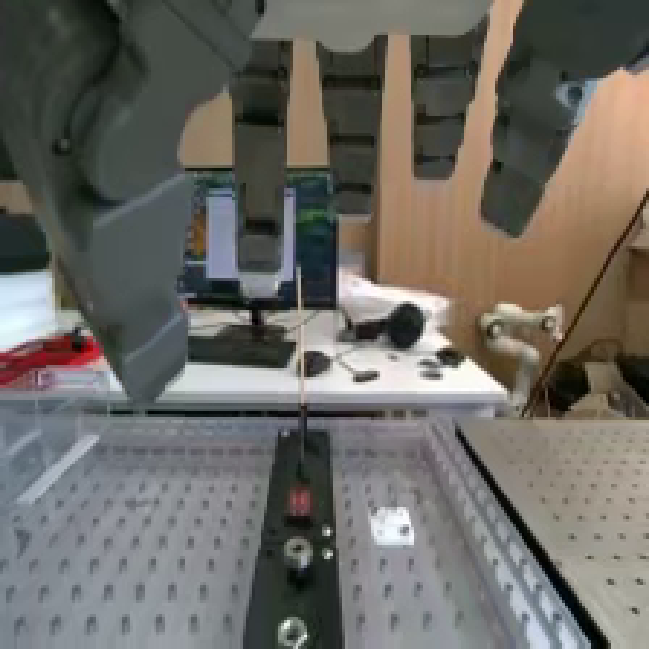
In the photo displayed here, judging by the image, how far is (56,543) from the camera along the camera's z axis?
0.357 m

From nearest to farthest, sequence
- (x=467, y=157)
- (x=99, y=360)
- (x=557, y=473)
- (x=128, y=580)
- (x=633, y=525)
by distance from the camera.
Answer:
1. (x=128, y=580)
2. (x=633, y=525)
3. (x=557, y=473)
4. (x=99, y=360)
5. (x=467, y=157)

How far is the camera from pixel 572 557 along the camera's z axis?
1.160 ft

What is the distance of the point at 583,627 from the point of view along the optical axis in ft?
0.998

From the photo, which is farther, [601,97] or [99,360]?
[601,97]

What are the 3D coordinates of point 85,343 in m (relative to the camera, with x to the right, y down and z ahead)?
(-0.654, 0.041, 1.060)

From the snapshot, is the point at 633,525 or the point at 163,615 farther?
the point at 633,525

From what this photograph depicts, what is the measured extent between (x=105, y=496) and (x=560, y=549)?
45.4 centimetres

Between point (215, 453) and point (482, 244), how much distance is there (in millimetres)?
2692

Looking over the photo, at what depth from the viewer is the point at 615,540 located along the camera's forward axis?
37.4 centimetres

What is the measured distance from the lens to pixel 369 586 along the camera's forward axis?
0.320 meters

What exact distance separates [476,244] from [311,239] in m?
1.970

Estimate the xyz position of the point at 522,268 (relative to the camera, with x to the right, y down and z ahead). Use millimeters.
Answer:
(1451, -311, 2955)

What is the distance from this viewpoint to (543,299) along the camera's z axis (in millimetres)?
3001

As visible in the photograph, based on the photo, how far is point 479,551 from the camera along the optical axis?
35.6 cm

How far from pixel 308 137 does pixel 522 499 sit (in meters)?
2.736

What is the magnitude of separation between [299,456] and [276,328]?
83.9cm

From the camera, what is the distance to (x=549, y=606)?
0.305 metres

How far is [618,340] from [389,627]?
11.454ft

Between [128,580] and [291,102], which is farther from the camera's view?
[291,102]

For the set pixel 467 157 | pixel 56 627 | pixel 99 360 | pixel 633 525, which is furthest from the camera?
pixel 467 157

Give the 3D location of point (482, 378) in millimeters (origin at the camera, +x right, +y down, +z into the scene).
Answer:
(382, 103, 986)

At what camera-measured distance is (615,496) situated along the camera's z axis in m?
0.434
